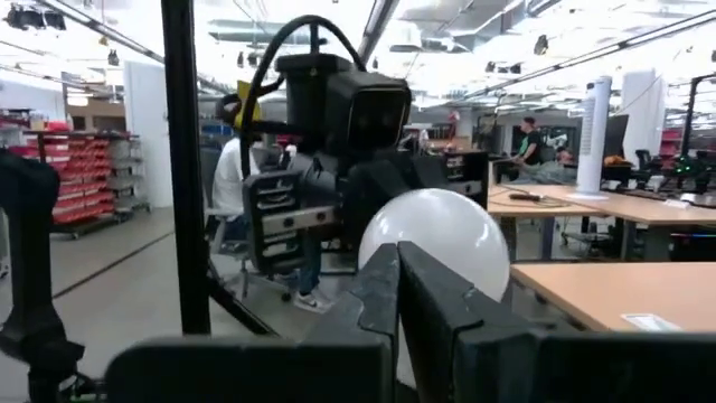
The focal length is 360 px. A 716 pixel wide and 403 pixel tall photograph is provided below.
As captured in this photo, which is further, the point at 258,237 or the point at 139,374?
the point at 258,237

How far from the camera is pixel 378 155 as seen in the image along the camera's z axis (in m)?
0.23

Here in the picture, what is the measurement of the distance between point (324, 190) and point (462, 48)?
5.06 meters

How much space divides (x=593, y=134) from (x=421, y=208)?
2970 millimetres

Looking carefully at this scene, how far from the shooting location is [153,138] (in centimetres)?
467.3

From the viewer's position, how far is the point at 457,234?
121 mm

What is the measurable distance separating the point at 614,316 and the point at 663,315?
0.367 feet

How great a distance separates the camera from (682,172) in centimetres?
294.3

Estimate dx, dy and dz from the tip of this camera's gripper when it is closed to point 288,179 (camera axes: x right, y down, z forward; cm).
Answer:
(-4.9, -2.9, 9.6)

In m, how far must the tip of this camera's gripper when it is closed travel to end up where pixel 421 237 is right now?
0.02

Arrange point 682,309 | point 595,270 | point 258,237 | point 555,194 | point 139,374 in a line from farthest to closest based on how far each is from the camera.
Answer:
point 555,194 → point 595,270 → point 682,309 → point 258,237 → point 139,374

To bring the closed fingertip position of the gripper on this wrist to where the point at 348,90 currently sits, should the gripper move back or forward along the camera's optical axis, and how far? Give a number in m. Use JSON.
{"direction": "forward", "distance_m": 0.111}

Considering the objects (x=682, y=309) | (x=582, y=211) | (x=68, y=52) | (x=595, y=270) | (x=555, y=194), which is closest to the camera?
(x=682, y=309)

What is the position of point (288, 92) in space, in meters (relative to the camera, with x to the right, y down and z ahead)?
(-0.053, -0.081, 0.279)

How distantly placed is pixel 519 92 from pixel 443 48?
1.18 meters

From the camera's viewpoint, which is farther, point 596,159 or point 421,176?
point 596,159

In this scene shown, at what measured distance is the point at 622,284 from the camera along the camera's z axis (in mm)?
974

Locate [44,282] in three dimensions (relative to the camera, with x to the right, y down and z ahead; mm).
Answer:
(-485, 132, 556)

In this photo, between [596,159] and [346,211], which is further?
[596,159]

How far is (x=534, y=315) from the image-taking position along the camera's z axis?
88.59 inches

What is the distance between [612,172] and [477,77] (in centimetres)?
222.5

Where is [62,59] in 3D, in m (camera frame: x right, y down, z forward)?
(-3.491, -1.629, 4.243)

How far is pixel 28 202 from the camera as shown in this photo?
528 millimetres

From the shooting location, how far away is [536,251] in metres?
3.35

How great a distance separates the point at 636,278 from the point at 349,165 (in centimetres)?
115.8

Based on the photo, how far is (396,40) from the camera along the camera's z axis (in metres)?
4.61

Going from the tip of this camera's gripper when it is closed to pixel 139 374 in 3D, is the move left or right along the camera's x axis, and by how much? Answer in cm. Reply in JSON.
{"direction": "left", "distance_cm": 3.1}
